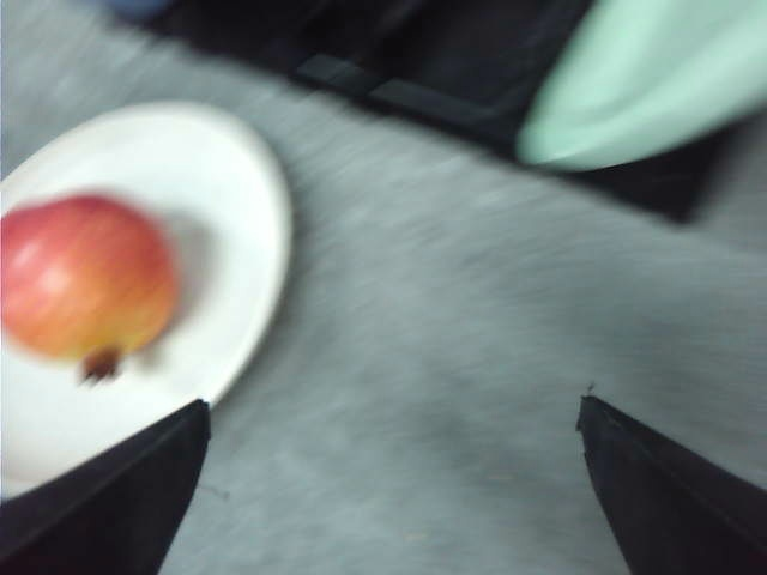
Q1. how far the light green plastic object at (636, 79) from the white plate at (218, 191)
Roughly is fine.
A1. 21 cm.

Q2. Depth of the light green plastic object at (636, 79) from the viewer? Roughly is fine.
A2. 20 cm.

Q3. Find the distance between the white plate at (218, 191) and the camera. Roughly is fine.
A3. 30 cm.

